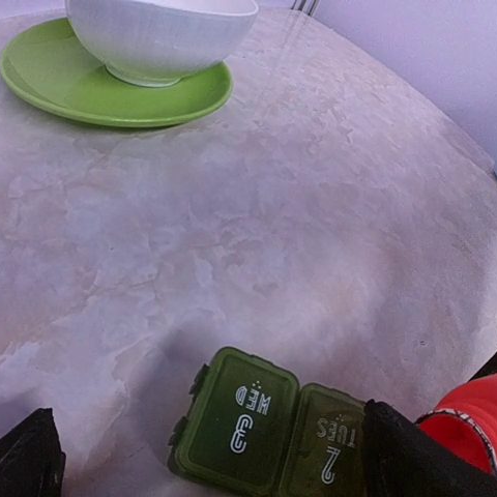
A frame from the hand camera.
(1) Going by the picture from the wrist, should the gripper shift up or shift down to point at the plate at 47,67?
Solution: up
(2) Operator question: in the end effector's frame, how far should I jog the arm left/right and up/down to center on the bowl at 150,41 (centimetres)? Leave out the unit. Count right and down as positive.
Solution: -2.8, -10.9
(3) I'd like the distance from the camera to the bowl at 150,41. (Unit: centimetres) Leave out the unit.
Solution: 16.3
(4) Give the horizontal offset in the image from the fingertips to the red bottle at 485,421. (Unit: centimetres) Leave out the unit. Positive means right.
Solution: +6.9
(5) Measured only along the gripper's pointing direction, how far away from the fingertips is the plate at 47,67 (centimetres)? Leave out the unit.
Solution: 16.3
